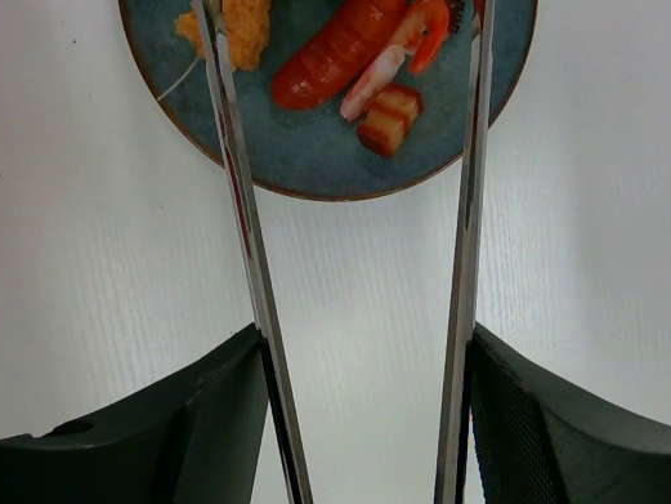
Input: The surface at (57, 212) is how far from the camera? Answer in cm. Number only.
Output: 28.8
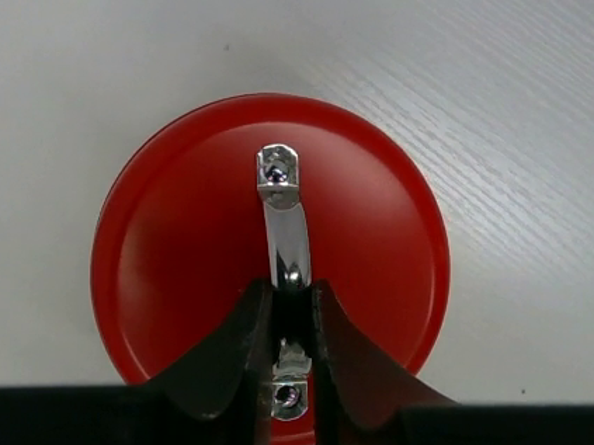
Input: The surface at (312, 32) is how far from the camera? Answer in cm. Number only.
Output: 21.1
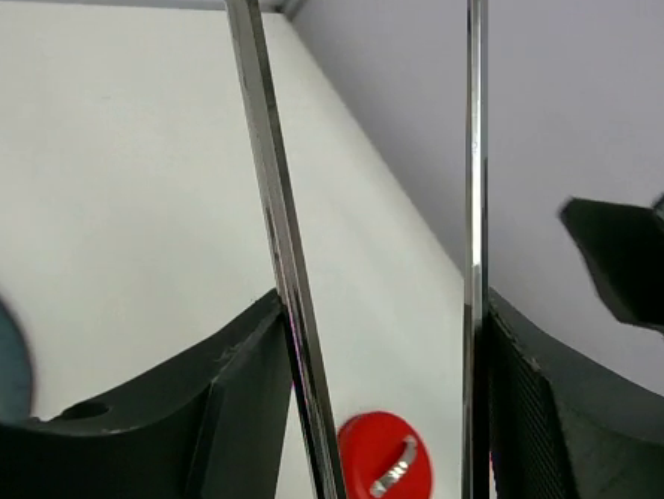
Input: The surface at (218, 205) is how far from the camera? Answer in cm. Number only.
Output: 61.5
